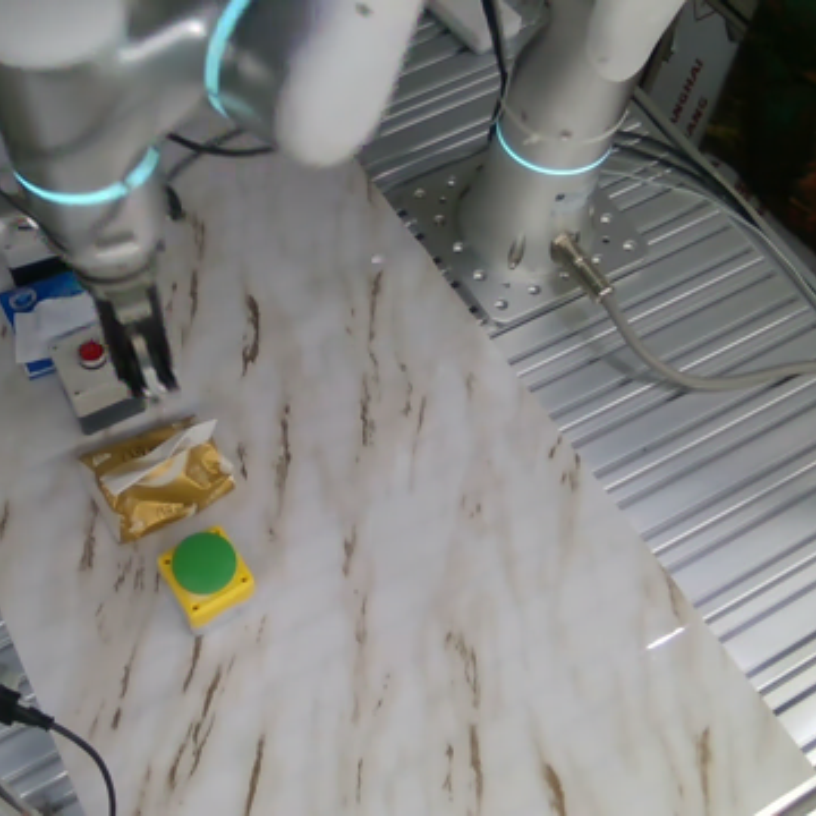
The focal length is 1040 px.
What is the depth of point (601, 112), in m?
1.022
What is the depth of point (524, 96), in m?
1.037
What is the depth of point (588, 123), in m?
1.031
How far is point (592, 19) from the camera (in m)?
0.907
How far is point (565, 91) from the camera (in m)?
0.999
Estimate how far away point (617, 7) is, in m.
0.889
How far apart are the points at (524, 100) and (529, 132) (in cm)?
3.5
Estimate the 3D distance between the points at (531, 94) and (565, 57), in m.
0.061
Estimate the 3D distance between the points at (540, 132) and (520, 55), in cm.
7.8
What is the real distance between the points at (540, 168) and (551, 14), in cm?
17.6
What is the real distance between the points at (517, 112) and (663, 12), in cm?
17.1
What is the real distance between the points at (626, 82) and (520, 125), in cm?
11.1
